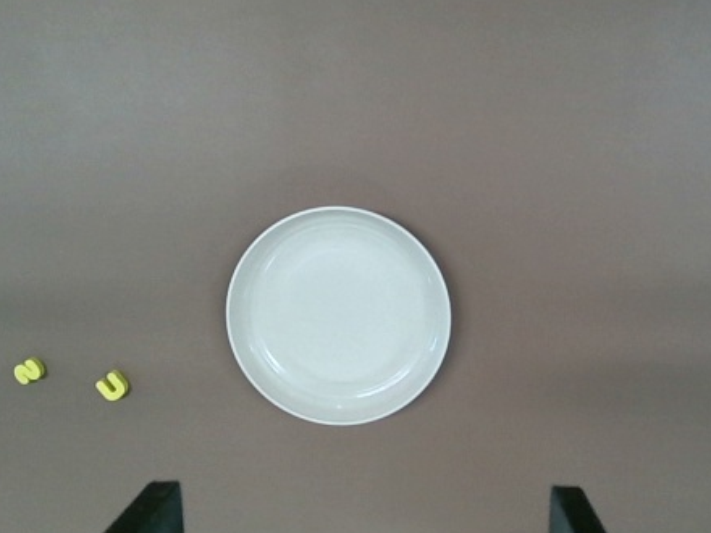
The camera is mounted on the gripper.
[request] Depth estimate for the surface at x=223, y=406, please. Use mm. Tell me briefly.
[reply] 610 mm, roughly.
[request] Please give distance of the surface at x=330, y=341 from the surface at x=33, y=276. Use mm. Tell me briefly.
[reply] Just about 285 mm.
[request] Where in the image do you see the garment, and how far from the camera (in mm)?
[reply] I don't see the garment anywhere in the frame.
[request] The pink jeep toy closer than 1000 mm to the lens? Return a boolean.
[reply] I don't see any pink jeep toy in this image.
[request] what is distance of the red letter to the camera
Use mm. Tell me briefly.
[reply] No red letter in view, so I can't say.
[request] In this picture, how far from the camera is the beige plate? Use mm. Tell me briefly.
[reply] 576 mm from the camera.
